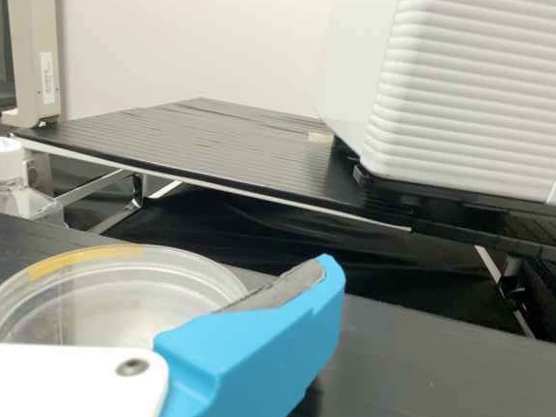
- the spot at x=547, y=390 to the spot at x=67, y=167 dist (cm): 72.1
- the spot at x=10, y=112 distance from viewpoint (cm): 45.6
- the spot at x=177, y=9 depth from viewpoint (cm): 104.1
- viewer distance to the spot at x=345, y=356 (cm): 18.2
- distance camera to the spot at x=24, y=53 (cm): 42.0
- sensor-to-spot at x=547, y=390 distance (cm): 18.1
